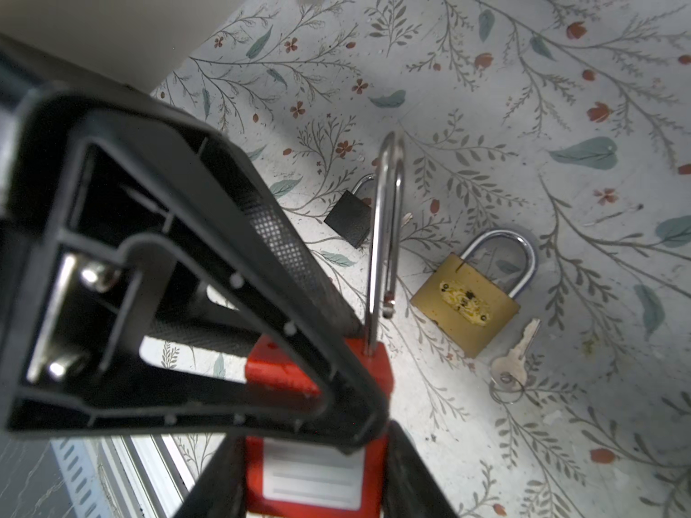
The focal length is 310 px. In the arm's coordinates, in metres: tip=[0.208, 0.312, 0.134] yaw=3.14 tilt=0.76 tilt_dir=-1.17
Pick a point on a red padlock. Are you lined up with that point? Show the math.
Red padlock: pixel (314, 474)
Going straight down, the gripper lands at: (312, 439)
Gap right in the image ≈ 0.006 m
Gap up in the image ≈ -0.004 m
Image right, in the arm's axes = (cos(yaw), sin(yaw)) = (cos(3.14), sin(3.14)) = (-1.000, 0.002)
Image up, in the arm's axes = (-sin(yaw), cos(yaw)) = (-0.002, -1.000)
Move = gap right × image right + gap up × image up = 0.006 × (-1.000, 0.002) + (-0.004) × (-0.002, -1.000) = (-0.006, 0.004) m
Target = tip + move = (0.208, 0.312) + (-0.006, 0.004) = (0.202, 0.316) m
Distance to move = √((-0.006)² + 0.004²) = 0.007 m
Lined up (within 0.02 m)? 0.007 < 0.02, so yes
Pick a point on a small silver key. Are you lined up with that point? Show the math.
Small silver key: pixel (513, 359)
Going straight down, the gripper lands at: (312, 439)
Gap right in the image ≈ 0.083 m
Gap up in the image ≈ 0.016 m
Image right, in the arm's axes = (cos(yaw), sin(yaw)) = (cos(3.14), sin(3.14)) = (-1.000, 0.002)
Image up, in the arm's axes = (-sin(yaw), cos(yaw)) = (-0.002, -1.000)
Move = gap right × image right + gap up × image up = 0.083 × (-1.000, 0.002) + 0.016 × (-0.002, -1.000) = (-0.083, -0.016) m
Target = tip + move = (0.208, 0.312) + (-0.083, -0.016) = (0.125, 0.296) m
Distance to move = √((-0.083)² + (-0.016)²) = 0.085 m
Lined up (within 0.02 m)? 0.085 ≥ 0.02, so no
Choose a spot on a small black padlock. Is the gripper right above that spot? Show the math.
Small black padlock: pixel (350, 216)
Going straight down, the gripper lands at: (312, 439)
Gap right in the image ≈ -0.010 m (measured in the arm's xy plane; from this camera angle, the point appears right of the landing spot)
Gap up in the image ≈ 0.109 m
Image right, in the arm's axes = (cos(yaw), sin(yaw)) = (cos(3.14), sin(3.14)) = (-1.000, 0.002)
Image up, in the arm's axes = (-sin(yaw), cos(yaw)) = (-0.002, -1.000)
Move = gap right × image right + gap up × image up = -0.010 × (-1.000, 0.002) + 0.109 × (-0.002, -1.000) = (0.010, -0.109) m
Target = tip + move = (0.208, 0.312) + (0.010, -0.109) = (0.218, 0.203) m
Distance to move = √(0.010² + (-0.109)²) = 0.109 m
Lined up (within 0.02 m)? 0.109 ≥ 0.02, so no
